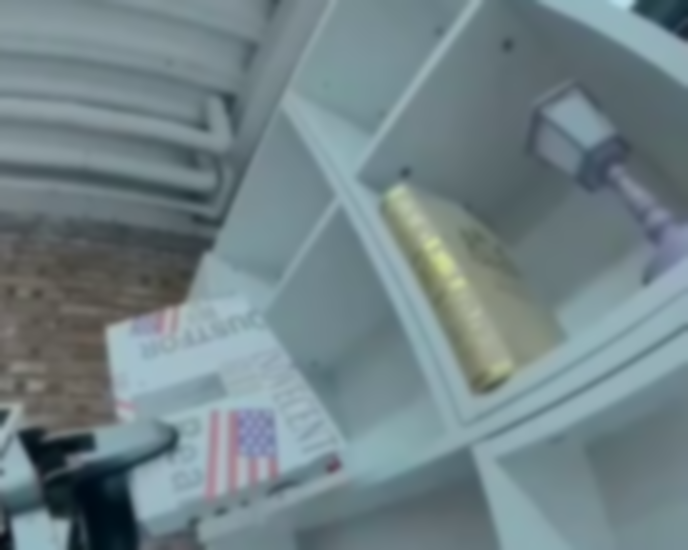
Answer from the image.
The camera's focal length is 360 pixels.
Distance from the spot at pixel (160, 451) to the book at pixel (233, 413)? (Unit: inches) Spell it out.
Three inches
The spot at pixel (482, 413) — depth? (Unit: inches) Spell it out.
Ten inches
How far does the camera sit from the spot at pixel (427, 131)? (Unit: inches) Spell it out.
Seventeen inches
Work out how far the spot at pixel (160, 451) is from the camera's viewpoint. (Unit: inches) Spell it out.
Eight inches
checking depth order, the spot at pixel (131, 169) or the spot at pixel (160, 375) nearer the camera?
The spot at pixel (160, 375)
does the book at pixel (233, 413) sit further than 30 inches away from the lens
No
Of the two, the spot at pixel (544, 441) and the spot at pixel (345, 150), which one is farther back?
The spot at pixel (345, 150)
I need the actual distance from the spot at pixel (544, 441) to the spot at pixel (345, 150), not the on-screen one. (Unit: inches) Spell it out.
Seventeen inches
